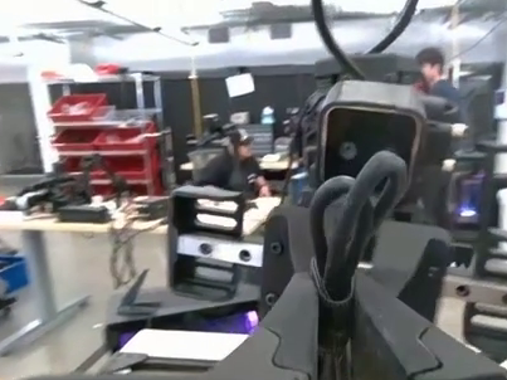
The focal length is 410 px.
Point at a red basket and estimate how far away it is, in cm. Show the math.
Pixel: (74, 108)
Opposite edges: (50, 109), (99, 107)
Apparent size = √((99 - 50)² + (109 - 107)²) = 49 px
Real size ≈ 54.1 cm
Distance from the camera = focal length × real size / apparent size = 410 × 54.1 / 49 = 452.7 cm
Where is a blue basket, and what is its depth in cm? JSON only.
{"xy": [13, 273], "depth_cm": 284.5}
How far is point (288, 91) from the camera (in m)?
4.555
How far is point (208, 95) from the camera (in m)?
4.490
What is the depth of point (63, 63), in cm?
460.0
